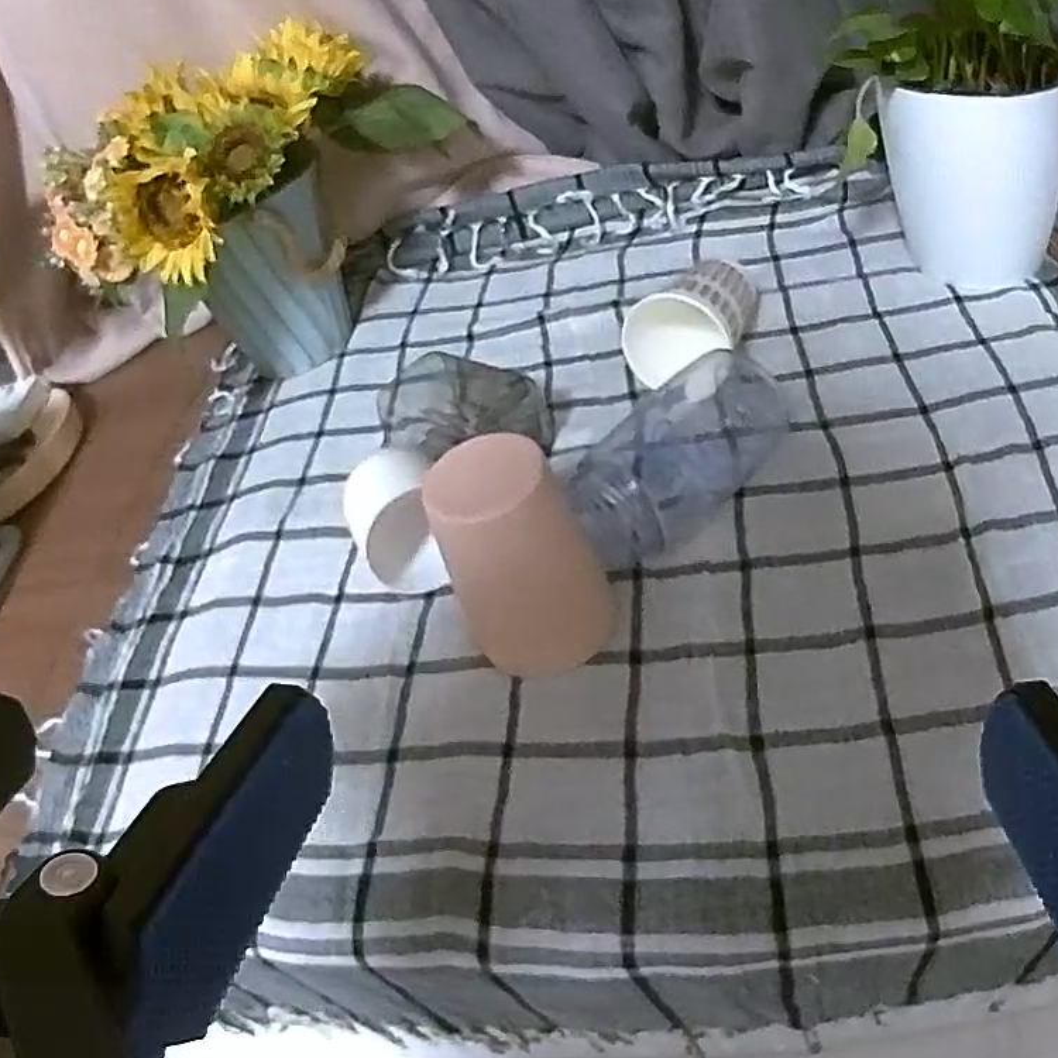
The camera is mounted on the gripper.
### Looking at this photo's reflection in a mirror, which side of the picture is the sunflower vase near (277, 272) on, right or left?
Right.

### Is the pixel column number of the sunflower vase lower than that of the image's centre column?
Yes.

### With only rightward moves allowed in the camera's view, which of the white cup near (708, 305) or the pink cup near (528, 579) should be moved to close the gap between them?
The pink cup.

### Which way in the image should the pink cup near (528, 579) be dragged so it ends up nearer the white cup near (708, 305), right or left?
Right.

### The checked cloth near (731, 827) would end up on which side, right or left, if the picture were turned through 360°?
Right.

